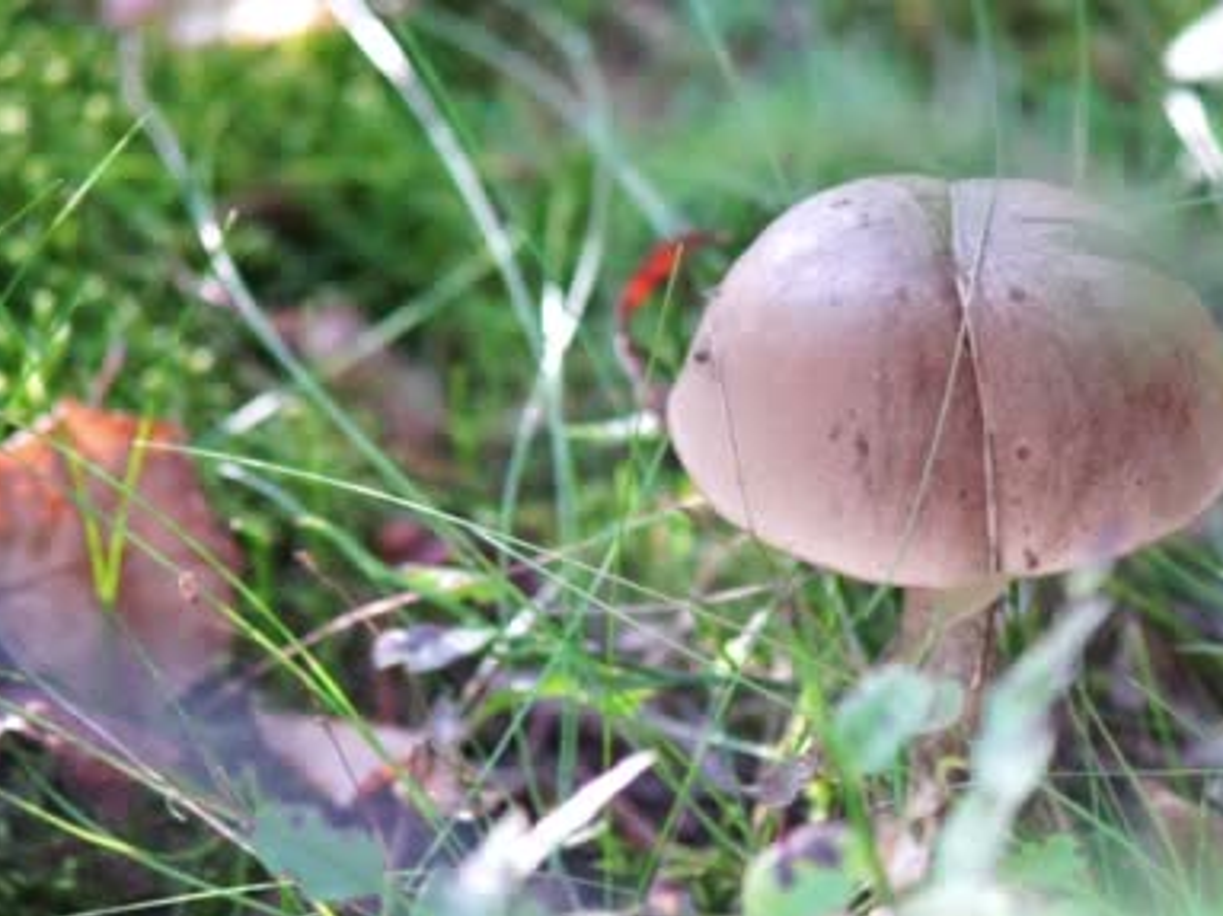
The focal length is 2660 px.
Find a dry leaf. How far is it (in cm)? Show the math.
Pixel: (103, 560)
Opposite edges: (46, 419), (164, 710)
Apparent size = sqrt((164 - 46)^2 + (710 - 419)^2) = 314 px
Real size: about 4.5 cm
Depth = focal length * real size / apparent size = 2660 * 4.5 / 314 = 38.1 cm
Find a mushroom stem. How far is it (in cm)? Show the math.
Pixel: (949, 655)
Opposite edges: (937, 789), (962, 585)
Apparent size = sqrt((962 - 937)^2 + (789 - 585)^2) = 206 px
Real size: about 2.8 cm
Depth = focal length * real size / apparent size = 2660 * 2.8 / 206 = 36.2 cm
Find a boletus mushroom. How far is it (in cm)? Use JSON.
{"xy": [956, 394], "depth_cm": 32.1}
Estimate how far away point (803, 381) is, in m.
0.321
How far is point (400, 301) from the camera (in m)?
0.494
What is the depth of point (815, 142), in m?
0.502
